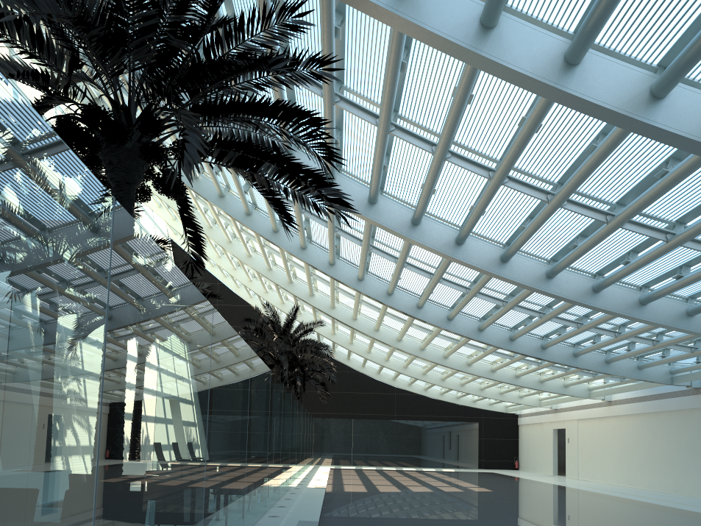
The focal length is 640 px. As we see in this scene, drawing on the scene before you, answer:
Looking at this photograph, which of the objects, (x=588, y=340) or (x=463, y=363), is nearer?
(x=588, y=340)

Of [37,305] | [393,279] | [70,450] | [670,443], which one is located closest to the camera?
[37,305]

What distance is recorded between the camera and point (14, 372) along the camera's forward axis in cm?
245

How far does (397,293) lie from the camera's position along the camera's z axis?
18.9 meters

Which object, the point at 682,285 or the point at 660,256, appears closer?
the point at 660,256

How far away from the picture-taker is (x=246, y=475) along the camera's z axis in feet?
28.3

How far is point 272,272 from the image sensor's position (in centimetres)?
2530

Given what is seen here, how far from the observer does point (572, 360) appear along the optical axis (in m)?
18.5

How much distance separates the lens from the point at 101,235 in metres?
3.43

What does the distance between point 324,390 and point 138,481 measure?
30.4 m

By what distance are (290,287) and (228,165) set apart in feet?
55.1

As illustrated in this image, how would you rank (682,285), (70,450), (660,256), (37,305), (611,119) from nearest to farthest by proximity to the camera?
1. (37,305)
2. (70,450)
3. (611,119)
4. (660,256)
5. (682,285)

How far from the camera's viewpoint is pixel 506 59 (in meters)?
7.14

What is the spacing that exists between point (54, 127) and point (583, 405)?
24979mm

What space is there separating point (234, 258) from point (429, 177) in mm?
21644

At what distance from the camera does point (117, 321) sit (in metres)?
3.62

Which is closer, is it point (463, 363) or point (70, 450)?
point (70, 450)

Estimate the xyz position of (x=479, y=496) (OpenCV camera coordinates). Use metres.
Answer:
(3.59, 6.38, 16.91)

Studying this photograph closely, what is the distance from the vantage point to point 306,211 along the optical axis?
16.4m

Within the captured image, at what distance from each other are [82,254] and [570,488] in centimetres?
2180

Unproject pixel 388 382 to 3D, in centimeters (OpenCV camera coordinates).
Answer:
(220, 677, 3625)

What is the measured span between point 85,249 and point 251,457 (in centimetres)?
671

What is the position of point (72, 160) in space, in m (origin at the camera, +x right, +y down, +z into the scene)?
(-1.28, -0.46, 3.09)
